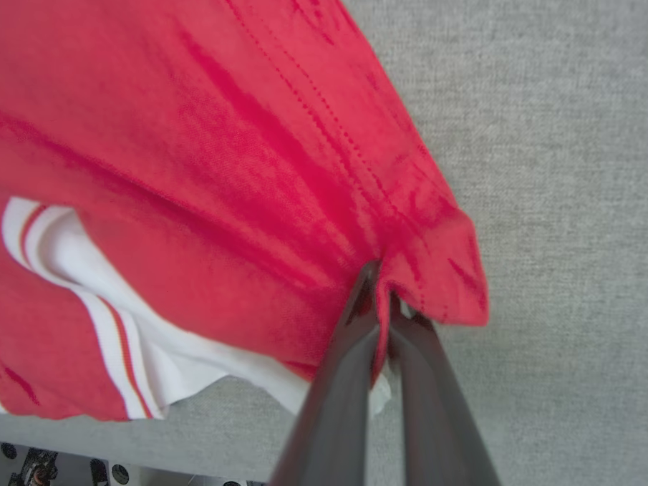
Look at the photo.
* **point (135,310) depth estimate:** 13 cm.
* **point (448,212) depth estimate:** 10 cm.
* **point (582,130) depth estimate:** 9 cm.
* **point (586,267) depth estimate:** 10 cm.
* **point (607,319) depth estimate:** 11 cm.
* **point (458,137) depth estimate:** 10 cm.
